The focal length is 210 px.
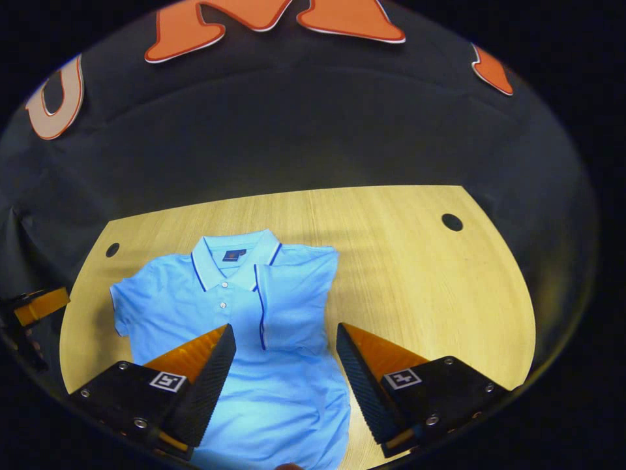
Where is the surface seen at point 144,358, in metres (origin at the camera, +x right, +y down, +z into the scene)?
(-0.250, 0.219, 0.186)

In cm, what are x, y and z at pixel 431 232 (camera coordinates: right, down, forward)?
(23.0, -0.6, 35.8)

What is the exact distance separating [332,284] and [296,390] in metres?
0.174

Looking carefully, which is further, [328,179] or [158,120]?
[328,179]

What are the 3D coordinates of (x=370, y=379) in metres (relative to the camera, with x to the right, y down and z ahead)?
(0.030, 0.075, 0.073)

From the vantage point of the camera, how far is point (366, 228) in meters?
0.371

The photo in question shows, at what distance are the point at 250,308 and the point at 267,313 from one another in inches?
1.18

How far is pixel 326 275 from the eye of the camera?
0.294m

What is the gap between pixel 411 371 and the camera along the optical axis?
68 millimetres

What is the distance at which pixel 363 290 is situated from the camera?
0.934 ft

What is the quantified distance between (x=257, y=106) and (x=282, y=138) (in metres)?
0.080

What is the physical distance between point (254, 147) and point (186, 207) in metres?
0.266

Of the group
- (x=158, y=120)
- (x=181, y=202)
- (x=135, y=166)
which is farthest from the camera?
(x=181, y=202)

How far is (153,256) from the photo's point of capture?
1.114 ft

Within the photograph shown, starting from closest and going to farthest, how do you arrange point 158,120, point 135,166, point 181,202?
point 158,120, point 135,166, point 181,202

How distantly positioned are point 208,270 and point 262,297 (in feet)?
0.362

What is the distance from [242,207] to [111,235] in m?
0.432

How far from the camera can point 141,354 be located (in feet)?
0.621

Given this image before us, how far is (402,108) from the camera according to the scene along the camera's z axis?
261 mm

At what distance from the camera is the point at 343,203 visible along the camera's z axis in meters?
0.423

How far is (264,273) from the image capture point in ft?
0.980

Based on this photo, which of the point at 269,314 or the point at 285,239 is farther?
the point at 285,239

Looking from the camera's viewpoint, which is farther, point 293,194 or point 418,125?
point 293,194
